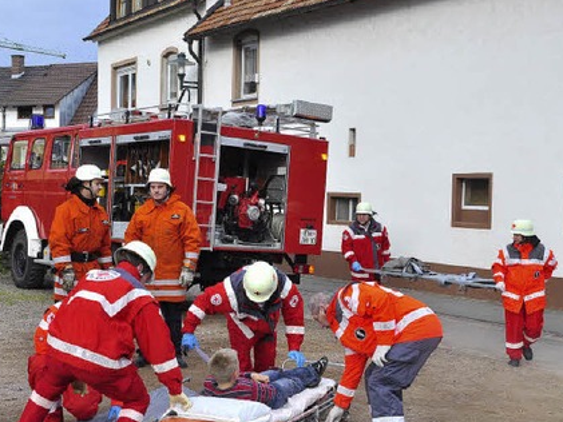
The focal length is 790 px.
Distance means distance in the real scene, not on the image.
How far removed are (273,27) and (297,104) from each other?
7643 millimetres

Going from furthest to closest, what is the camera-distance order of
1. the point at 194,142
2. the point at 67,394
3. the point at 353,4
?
the point at 353,4, the point at 194,142, the point at 67,394

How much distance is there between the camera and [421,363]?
203 inches

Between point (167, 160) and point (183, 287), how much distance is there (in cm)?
277

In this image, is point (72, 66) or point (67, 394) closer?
point (67, 394)

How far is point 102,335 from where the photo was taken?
4.34 m

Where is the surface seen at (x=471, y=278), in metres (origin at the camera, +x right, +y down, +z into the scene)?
(2.45, 0.87, 10.41)

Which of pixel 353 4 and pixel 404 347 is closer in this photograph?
pixel 404 347

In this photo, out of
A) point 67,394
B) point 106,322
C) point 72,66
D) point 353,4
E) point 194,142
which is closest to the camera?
point 106,322

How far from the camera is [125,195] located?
10.9 m

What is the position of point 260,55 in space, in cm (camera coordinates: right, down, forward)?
(-50, -362, 1845)

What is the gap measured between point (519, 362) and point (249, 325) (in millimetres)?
3876

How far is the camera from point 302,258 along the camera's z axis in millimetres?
11194

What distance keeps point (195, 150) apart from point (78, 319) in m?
5.75

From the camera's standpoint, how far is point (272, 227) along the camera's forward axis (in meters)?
10.9

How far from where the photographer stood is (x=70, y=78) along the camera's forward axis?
151 ft

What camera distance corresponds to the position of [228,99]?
19275 millimetres

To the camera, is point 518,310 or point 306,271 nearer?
point 518,310

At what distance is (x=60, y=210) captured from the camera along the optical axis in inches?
295

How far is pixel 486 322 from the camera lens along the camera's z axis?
11.5 meters

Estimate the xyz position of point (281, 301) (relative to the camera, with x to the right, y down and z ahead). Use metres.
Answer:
(0.00, 0.70, 6.15)

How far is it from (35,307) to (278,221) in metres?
3.83

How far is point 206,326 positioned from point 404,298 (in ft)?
18.3
